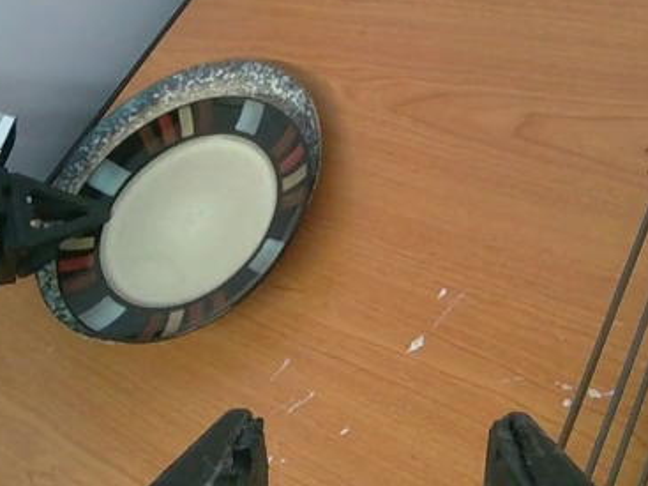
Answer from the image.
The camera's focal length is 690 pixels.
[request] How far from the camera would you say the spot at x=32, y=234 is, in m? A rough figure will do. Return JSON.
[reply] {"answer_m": 0.54}
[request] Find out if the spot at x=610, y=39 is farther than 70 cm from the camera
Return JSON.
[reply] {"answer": false}
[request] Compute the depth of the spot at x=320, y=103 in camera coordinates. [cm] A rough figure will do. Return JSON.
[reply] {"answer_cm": 59}
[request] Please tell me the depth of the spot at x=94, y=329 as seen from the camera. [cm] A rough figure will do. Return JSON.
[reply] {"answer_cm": 53}
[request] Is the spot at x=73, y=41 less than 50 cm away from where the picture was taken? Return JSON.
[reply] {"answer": false}
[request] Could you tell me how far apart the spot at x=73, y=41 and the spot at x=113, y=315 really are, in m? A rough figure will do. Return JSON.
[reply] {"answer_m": 0.35}
